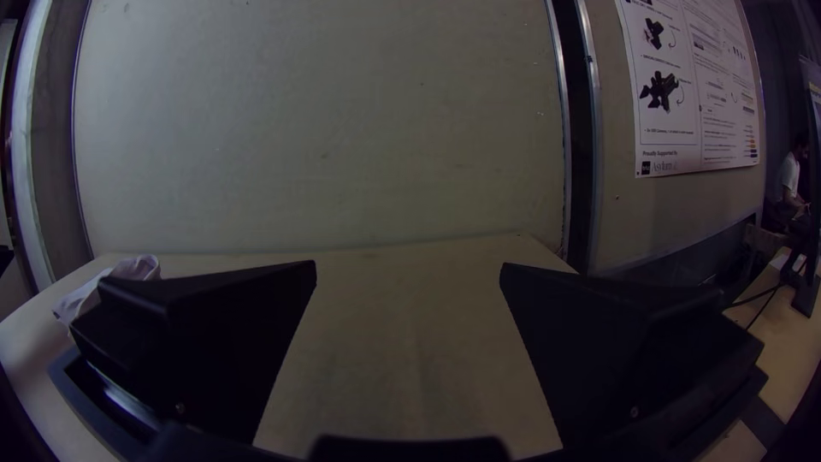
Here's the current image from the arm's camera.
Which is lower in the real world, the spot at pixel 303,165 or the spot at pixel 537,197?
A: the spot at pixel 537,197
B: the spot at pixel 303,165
A

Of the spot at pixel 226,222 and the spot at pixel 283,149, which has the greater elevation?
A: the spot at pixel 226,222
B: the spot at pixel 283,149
B

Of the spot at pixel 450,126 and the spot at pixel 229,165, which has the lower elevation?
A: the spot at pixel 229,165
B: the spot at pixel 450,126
A

